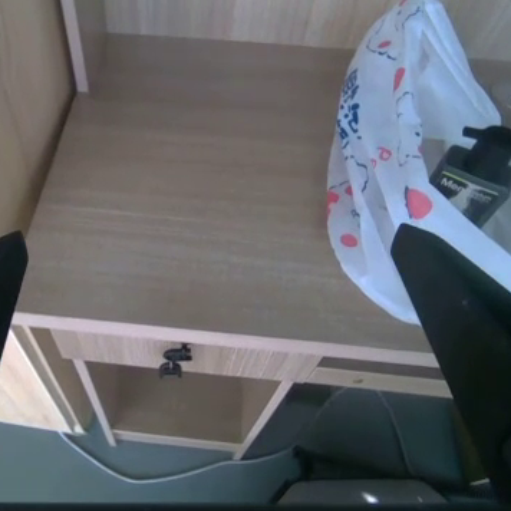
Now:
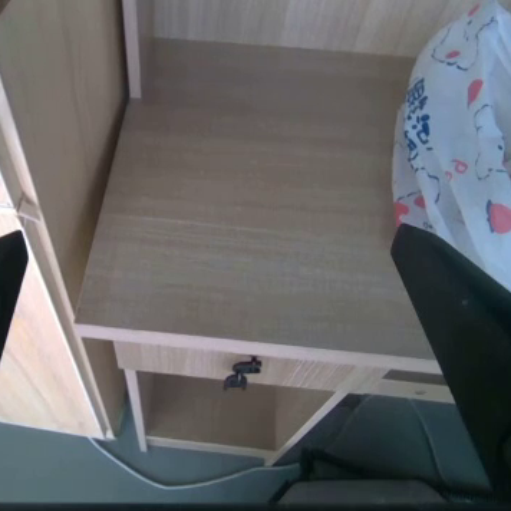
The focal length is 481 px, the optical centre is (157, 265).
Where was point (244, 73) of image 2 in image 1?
[194, 67]
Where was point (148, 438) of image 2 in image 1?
[115, 432]
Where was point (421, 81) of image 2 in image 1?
[355, 71]
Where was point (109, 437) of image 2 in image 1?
[78, 431]
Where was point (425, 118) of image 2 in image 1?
[355, 107]
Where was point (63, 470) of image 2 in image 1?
[33, 464]
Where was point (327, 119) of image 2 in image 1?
[273, 112]
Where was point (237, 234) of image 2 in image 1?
[172, 224]
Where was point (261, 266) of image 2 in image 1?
[194, 254]
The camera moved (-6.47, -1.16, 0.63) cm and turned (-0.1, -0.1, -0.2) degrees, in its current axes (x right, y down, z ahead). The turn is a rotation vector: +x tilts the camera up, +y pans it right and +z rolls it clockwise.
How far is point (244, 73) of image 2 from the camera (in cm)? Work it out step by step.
Match in image 1: (194, 67)
Lens distortion: small
Without the rotation = (194, 67) rotated by (0.1, 0.1, 0.2) degrees = (196, 66)
Disparity in x = 196 − 244 = -48 px
Pixels from centre = 196 − 157 = 39 px
Depth = (focal length × move right − pixels from centre × move ahead) ÷ disparity = (481 × (-6.47) − 39 × 0.63) ÷ (-48) = (-3112.07 − 24.57) ÷ (-48) = -3136.64 ÷ (-48) = 65.3 cm
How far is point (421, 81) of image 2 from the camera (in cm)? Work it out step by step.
Match in image 1: (355, 71)
Lens distortion: small
Without the rotation = (355, 71) rotated by (0.1, 0.1, 0.2) degrees = (357, 71)
Disparity in x = 357 − 421 = -64 px
Pixels from centre = 357 − 157 = 200 px
Depth = (focal length × move right − pixels from centre × move ahead) ÷ disparity = (481 × (-6.47) − 200 × 0.63) ÷ (-64) = (-3112.07 − 126) ÷ (-64) = -3238.07 ÷ (-64) = 50.6 cm
